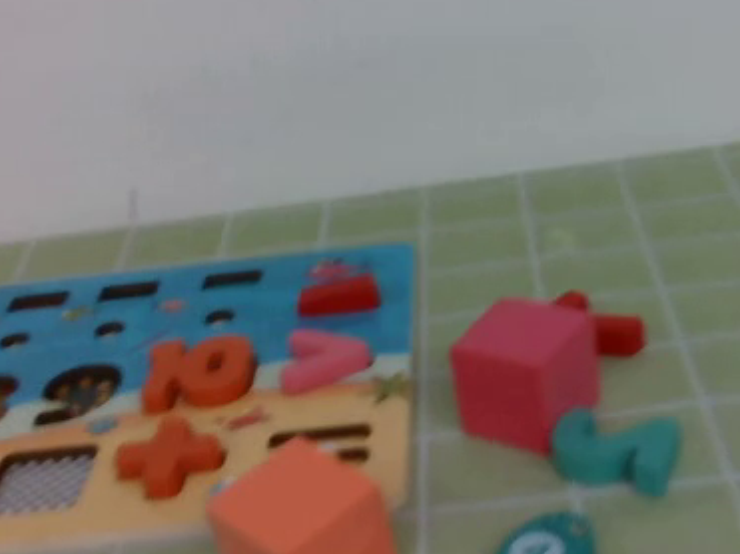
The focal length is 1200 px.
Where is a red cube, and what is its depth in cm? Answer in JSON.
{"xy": [523, 367], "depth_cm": 38.9}
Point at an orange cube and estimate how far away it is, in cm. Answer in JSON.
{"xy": [296, 531], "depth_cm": 32.8}
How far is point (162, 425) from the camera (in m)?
0.424
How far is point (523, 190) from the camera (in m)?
0.596
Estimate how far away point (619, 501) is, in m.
0.381
